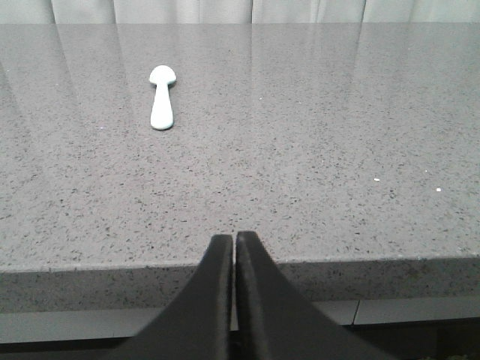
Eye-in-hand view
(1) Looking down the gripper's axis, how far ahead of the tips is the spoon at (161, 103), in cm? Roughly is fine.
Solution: 29 cm from the fingertips.
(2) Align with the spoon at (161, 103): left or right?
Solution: Left for the spoon at (161, 103).
